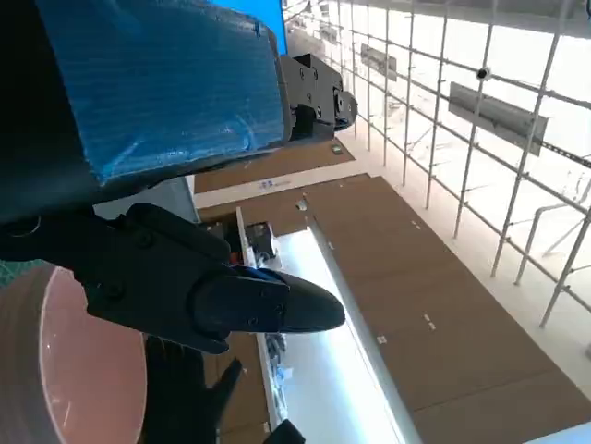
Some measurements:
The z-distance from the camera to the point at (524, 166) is 2.91 metres.
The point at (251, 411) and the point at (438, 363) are 1.18 metres apart.
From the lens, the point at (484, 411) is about 1.98 metres away.
